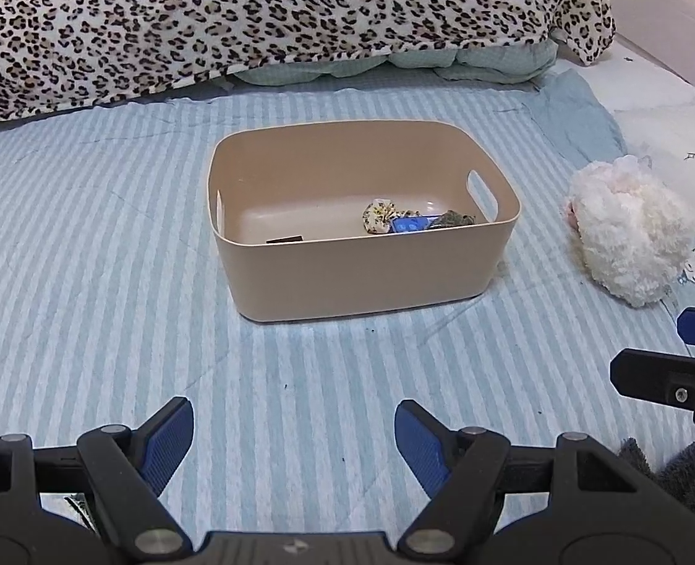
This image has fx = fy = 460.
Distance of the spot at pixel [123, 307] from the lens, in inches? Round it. Approximately 17 inches.
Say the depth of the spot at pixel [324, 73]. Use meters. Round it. I'd estimate 0.82 meters.
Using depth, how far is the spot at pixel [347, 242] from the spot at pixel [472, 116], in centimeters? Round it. Roughly 52 centimeters in a straight line.
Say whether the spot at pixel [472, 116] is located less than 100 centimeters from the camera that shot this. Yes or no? Yes
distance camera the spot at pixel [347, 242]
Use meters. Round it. The depth is 0.37 meters.
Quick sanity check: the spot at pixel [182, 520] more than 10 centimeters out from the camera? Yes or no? Yes
